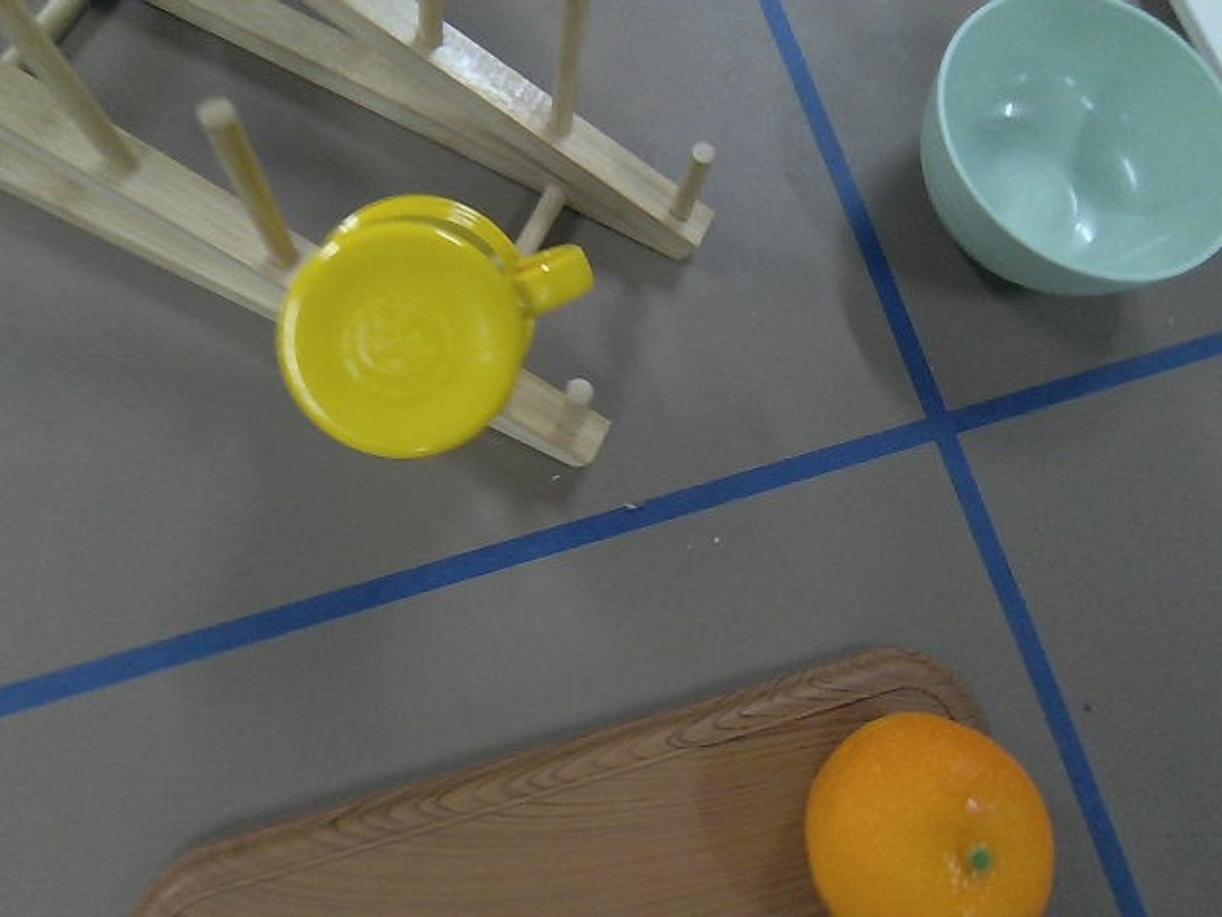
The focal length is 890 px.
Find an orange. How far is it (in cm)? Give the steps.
Location: (927, 822)
Edge pixels: (806, 814), (1047, 814)
Span in the image = 1047 - 806 = 241 px
True span ≈ 7.0 cm
Distance = focal length * true span / span in the image = 890 * 7.0 / 241 = 25.9 cm
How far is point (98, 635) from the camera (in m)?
0.302
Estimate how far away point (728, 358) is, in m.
0.355
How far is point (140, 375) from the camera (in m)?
0.324
